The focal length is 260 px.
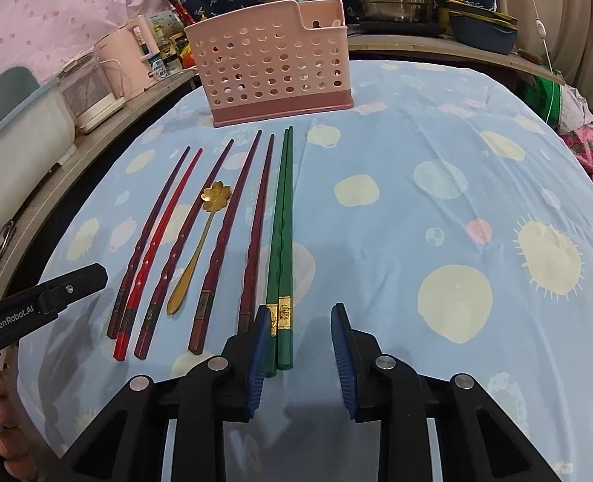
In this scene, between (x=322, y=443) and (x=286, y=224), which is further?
(x=286, y=224)

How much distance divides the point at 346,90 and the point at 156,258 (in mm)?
274

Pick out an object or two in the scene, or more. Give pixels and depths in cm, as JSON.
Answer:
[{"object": "pink kettle", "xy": [129, 60], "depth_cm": 50.9}, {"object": "gold flower-bowled spoon", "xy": [202, 239], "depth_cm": 19.3}]

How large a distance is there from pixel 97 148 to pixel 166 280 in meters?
0.37

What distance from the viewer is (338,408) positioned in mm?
105

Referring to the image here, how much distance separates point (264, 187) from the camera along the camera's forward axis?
0.21 metres

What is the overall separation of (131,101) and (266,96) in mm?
534

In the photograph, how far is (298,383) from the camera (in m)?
0.12

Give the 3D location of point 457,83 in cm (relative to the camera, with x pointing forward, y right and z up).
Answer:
(32.8, 27.2, 27.2)

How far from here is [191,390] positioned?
0.06 meters

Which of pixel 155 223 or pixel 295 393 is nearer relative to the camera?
pixel 295 393

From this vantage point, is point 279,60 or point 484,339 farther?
point 279,60

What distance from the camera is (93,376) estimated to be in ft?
0.43

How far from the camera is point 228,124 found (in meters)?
0.31

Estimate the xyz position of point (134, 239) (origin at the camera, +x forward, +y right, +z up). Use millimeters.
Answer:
(212, -150, 3)

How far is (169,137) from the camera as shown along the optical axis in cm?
33.6

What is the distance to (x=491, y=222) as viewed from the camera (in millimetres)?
149

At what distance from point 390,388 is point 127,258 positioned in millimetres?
224
